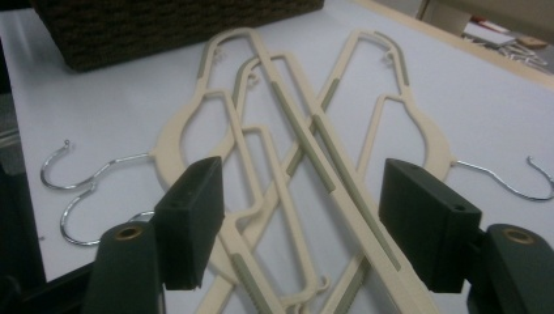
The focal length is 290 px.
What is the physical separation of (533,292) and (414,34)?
1.466 feet

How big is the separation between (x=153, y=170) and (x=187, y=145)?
3.5cm

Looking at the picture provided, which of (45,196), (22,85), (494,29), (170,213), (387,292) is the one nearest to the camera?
(170,213)

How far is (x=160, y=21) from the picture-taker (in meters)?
0.319

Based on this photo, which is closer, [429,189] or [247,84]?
[429,189]

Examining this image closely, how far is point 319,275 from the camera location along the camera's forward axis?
173 millimetres

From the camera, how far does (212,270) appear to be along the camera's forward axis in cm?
17.2

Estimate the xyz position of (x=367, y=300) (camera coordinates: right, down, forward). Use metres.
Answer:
(0.053, 0.083, 0.165)

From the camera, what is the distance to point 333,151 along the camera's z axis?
0.240 metres

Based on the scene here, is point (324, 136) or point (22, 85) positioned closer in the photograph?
point (324, 136)

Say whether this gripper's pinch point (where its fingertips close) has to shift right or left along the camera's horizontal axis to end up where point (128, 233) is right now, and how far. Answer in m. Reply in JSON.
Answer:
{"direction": "left", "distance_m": 0.044}

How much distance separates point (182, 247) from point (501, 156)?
0.289 metres

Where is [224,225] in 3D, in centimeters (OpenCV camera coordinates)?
(-3.5, 4.6, 19.0)

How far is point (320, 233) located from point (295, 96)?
6.14 inches

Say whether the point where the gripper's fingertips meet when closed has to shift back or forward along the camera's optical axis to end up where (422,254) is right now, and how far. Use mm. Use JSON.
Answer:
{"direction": "back", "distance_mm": 35}

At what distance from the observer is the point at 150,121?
260mm

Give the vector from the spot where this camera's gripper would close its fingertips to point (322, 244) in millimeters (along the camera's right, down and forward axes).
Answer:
(21, 51, 75)

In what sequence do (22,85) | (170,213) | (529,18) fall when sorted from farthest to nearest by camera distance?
(529,18), (22,85), (170,213)

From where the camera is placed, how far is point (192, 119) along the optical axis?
0.264m

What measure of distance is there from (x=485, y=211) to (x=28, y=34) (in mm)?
527

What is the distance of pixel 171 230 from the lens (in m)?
0.069

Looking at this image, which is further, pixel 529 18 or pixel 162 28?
pixel 529 18

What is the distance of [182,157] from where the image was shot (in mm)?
232

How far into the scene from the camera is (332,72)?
32.5 centimetres

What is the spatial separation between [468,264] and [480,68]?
1.255ft

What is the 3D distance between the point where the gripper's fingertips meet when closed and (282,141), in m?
0.139

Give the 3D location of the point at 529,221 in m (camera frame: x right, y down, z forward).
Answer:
(0.186, 0.047, 0.207)
